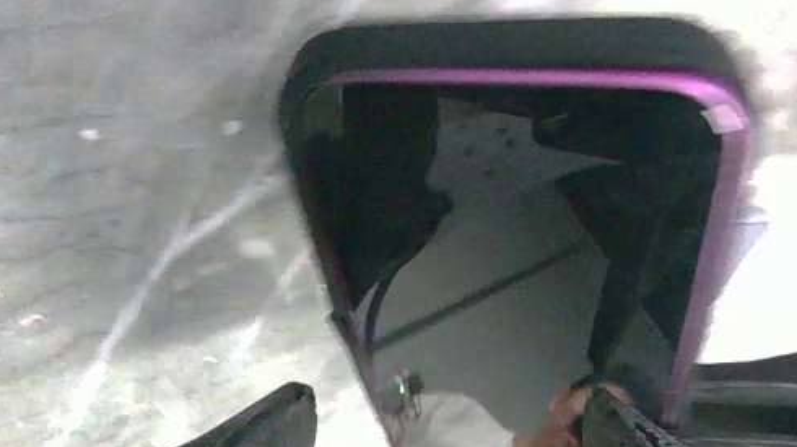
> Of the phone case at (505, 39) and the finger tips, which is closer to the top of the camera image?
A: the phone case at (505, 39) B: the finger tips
A
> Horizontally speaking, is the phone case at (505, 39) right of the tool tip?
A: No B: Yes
B
